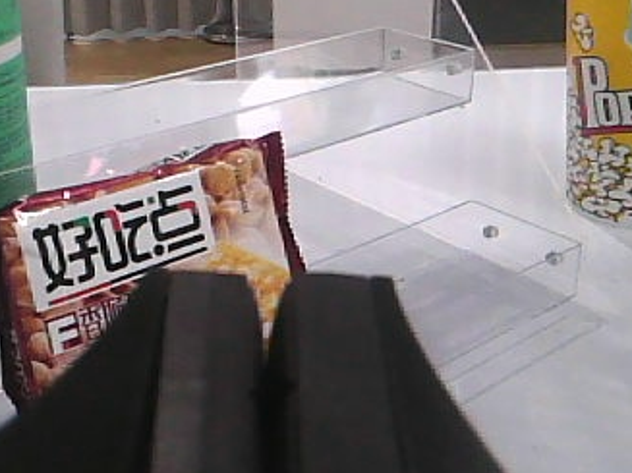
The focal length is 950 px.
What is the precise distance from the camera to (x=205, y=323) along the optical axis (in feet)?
0.339

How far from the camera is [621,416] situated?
45.0cm

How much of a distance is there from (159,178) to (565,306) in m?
0.262

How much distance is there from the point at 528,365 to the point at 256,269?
0.522ft

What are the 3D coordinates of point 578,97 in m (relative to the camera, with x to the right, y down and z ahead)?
(0.167, -0.089, 0.608)

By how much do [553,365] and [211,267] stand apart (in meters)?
0.192

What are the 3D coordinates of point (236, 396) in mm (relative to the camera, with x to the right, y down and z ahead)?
(-8, 15, 92)

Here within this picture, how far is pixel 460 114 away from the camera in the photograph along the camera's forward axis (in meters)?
0.832

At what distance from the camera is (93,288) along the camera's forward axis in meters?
0.360

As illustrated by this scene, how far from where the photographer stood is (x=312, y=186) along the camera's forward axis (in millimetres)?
694

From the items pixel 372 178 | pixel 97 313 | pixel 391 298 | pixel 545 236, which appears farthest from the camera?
pixel 372 178

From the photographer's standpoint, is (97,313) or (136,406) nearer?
(136,406)

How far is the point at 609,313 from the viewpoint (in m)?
0.531

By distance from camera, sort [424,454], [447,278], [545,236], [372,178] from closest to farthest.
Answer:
1. [424,454]
2. [447,278]
3. [545,236]
4. [372,178]

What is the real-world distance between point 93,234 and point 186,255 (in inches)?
1.64

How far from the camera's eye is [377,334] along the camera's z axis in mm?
102

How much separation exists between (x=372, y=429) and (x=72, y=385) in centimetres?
2.8

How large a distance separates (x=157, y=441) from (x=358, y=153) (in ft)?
2.225

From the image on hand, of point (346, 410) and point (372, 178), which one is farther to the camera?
point (372, 178)

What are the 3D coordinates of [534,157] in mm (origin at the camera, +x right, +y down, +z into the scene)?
(167, -61, 735)

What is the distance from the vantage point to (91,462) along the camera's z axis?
0.257ft

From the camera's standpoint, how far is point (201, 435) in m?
0.085
